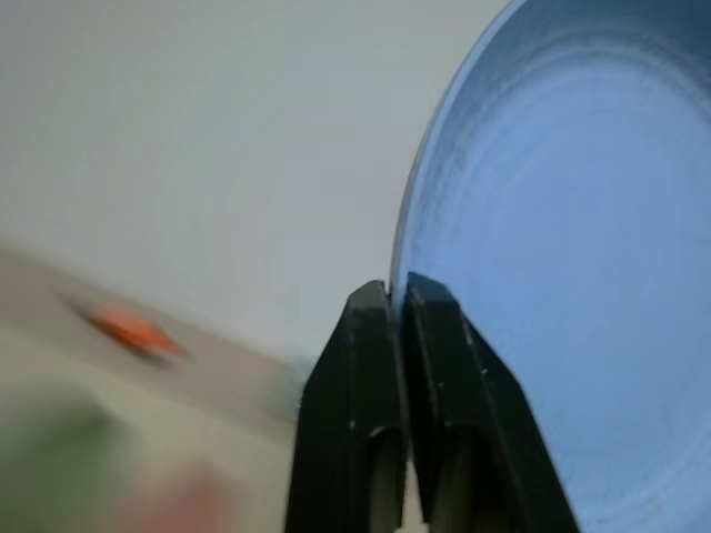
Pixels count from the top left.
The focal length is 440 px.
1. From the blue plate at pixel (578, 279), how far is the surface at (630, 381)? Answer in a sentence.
It comes to 4.2 cm.
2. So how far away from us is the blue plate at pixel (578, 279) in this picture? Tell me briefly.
About 13.0 cm from the camera.
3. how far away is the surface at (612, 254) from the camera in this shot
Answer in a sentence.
The surface at (612, 254) sits about 13.6 cm away.
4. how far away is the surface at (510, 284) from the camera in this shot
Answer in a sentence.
Its depth is about 12.1 cm.
